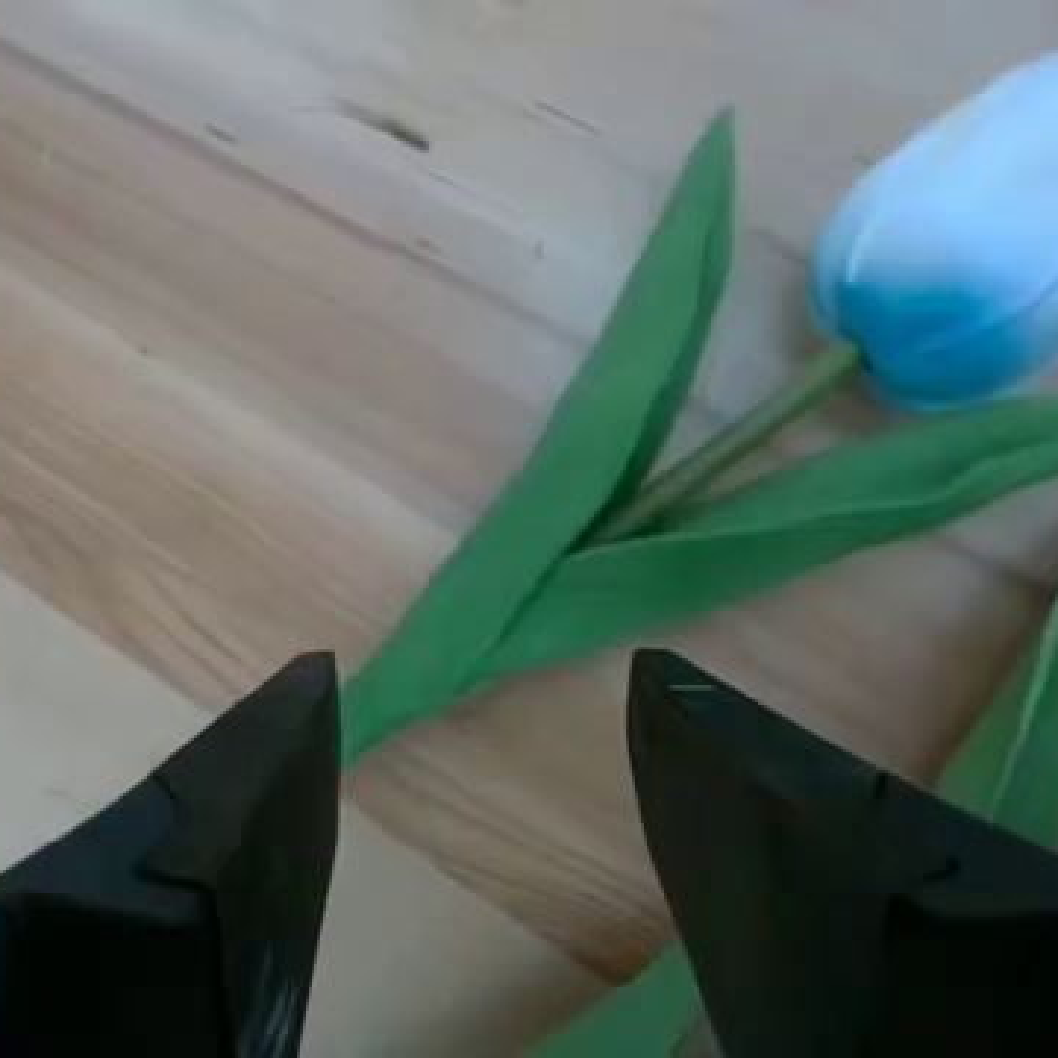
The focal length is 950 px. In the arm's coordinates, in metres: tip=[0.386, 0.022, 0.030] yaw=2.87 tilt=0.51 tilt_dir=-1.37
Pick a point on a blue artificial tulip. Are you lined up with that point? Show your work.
Blue artificial tulip: pixel (1006, 230)
Where the gripper would land: (513, 684)
Error right in the image ≈ 0.058 m
Error up in the image ≈ 0.052 m
Image right, in the arm's axes = (cos(yaw), sin(yaw)) = (cos(2.87), sin(2.87)) = (-0.963, 0.268)
Image up, in the arm's axes = (-sin(yaw), cos(yaw)) = (-0.268, -0.963)
Move = error right * image right + error up * image up = 0.058 * (-0.963, 0.268) + 0.052 * (-0.268, -0.963) = (-0.070, -0.035) m
Target = tip + move = (0.386, 0.022) + (-0.070, -0.035) = (0.316, -0.013) m
Length of the move = sqrt((-0.070)^2 + (-0.035)^2) = 0.078 m
Lined up (within 0.02 m)? 0.078 >= 0.02, so no
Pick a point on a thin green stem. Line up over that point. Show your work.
Thin green stem: pixel (809, 386)
Where the gripper would land: (513, 684)
Error right in the image ≈ 0.039 m
Error up in the image ≈ 0.039 m
Image right, in the arm's axes = (cos(yaw), sin(yaw)) = (cos(2.87), sin(2.87)) = (-0.963, 0.268)
Image up, in the arm's axes = (-sin(yaw), cos(yaw)) = (-0.268, -0.963)
Move = error right * image right + error up * image up = 0.039 * (-0.963, 0.268) + 0.039 * (-0.268, -0.963) = (-0.048, -0.027) m
Target = tip + move = (0.386, 0.022) + (-0.048, -0.027) = (0.338, -0.005) m
Length of the move = sqrt((-0.048)^2 + (-0.027)^2) = 0.055 m
Lined up already (within 0.02 m)? 0.055 >= 0.02, so no
